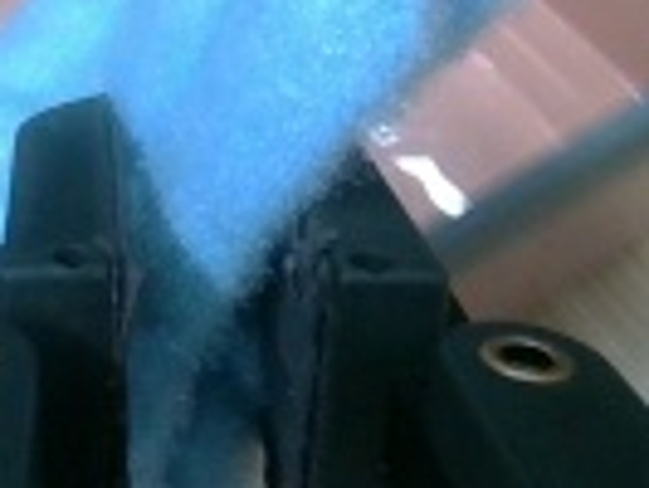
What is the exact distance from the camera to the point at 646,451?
68 millimetres

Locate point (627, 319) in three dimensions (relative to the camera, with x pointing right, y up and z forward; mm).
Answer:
(65, -16, 261)

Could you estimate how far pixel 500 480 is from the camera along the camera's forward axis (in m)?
0.066

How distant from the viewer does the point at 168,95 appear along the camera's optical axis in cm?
9.3

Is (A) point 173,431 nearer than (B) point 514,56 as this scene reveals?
Yes

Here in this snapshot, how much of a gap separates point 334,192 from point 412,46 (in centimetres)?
1.3

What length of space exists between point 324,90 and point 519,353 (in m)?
0.025

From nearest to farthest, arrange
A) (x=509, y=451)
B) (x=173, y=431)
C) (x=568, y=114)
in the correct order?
(x=509, y=451)
(x=173, y=431)
(x=568, y=114)

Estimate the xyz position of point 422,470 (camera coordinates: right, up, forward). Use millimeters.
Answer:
(6, -15, 78)

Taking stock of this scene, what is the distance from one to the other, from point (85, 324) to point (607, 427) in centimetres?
3.3

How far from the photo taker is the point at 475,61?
28.9cm

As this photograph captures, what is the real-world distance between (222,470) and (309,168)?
26 mm

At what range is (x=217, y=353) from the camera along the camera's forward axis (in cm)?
9.0

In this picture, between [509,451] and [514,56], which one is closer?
[509,451]

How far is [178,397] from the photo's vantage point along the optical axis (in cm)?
8.8

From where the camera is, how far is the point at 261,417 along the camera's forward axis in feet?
0.300

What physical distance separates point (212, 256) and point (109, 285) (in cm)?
1.6

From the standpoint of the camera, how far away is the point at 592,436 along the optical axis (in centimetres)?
6.9

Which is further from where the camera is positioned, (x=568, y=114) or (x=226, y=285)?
(x=568, y=114)

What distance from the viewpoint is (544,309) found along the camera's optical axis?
0.262 meters

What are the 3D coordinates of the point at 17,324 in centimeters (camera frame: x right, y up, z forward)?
(-2.1, -0.6, 7.1)

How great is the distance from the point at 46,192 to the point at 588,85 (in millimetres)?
224

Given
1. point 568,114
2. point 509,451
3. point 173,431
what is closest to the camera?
point 509,451
